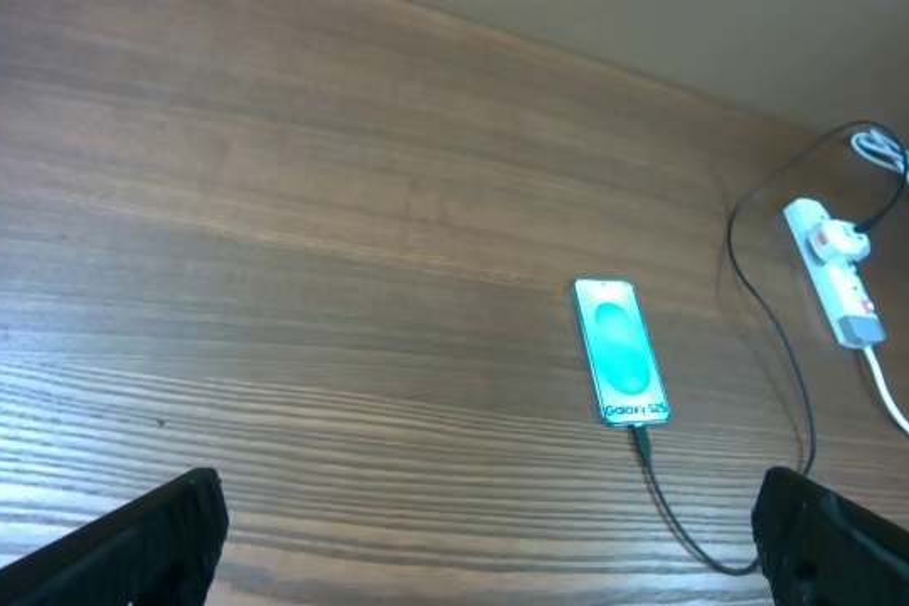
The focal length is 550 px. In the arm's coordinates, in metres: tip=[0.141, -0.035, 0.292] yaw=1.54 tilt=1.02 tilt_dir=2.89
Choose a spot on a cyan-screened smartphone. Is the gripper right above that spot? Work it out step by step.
Cyan-screened smartphone: at (633, 404)
Where the gripper would land: (328, 583)
Offset right in the image ≈ 0.242 m
Offset up in the image ≈ 0.148 m
Image right, in the arm's axes = (cos(yaw), sin(yaw)) = (cos(1.54), sin(1.54)) = (0.031, 1.000)
Image up, in the arm's axes = (-sin(yaw), cos(yaw)) = (-1.000, 0.031)
Move = offset right * image right + offset up * image up = 0.242 * (0.031, 1.000) + 0.148 * (-1.000, 0.031) = (-0.140, 0.247) m
New position = tip + move = (0.141, -0.035) + (-0.140, 0.247) = (0.001, 0.212) m
Distance to move = sqrt((-0.140)^2 + 0.247^2) = 0.284 m
Lined up (within 0.02 m)? 0.284 >= 0.02, so no
